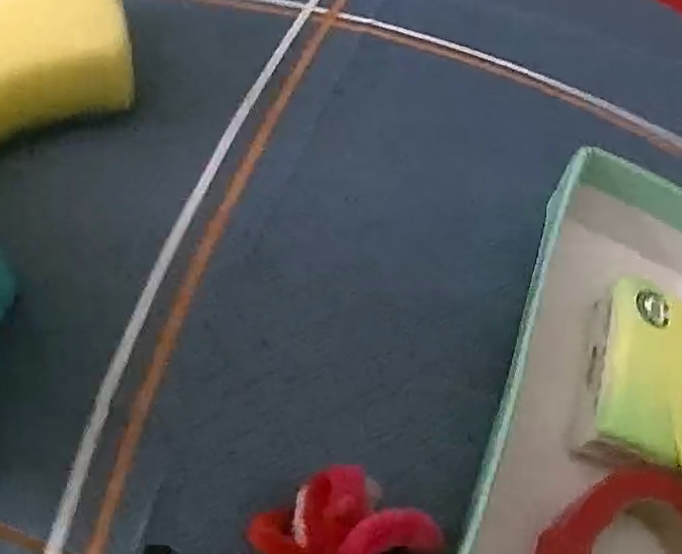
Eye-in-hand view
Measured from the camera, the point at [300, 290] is 16.4 centimetres away.
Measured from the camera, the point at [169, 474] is 13.5 centimetres away.
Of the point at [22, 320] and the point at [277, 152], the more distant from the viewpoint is the point at [277, 152].
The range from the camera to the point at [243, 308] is 15.9 centimetres.
